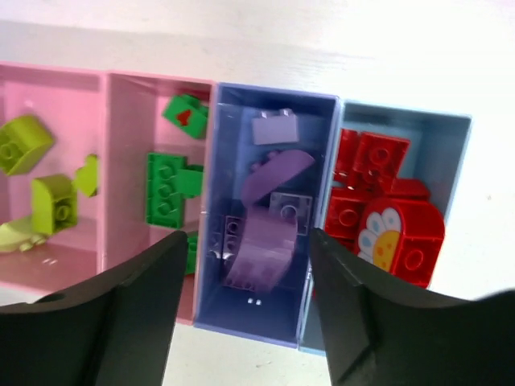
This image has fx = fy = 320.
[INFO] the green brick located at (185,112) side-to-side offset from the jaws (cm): left by 4.8
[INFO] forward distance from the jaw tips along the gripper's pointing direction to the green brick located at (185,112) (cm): 11.6
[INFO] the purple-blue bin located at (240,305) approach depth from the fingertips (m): 0.012
